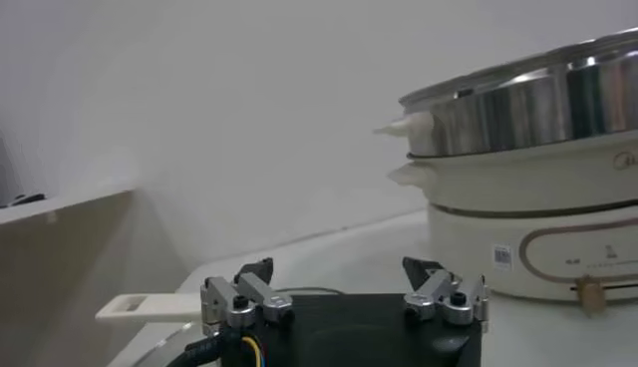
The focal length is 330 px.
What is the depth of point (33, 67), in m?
0.672
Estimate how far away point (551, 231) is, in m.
0.280
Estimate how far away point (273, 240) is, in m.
0.737
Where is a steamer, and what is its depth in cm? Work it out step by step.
Position in the image: (538, 110)
Edges: (502, 64), (568, 300)
Size in the image = sqrt((568 - 502)^2 + (300 - 64)^2) = 245 px
True size: about 21.2 cm
Depth = focal length * true size / size in the image = 330 * 21.2 / 245 = 28.6 cm
